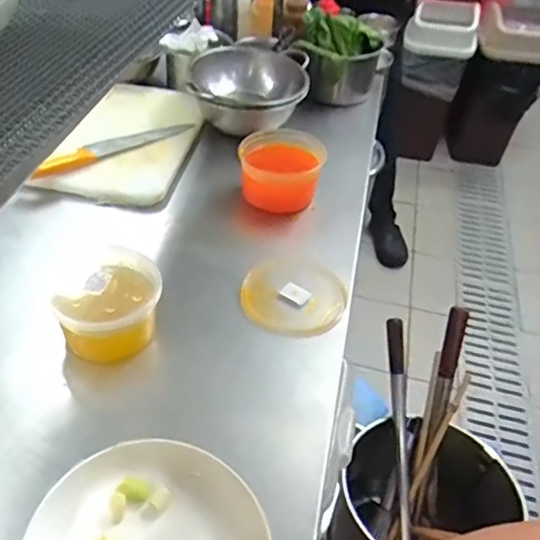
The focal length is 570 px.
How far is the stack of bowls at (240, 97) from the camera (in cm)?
126.2
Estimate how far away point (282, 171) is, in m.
0.95
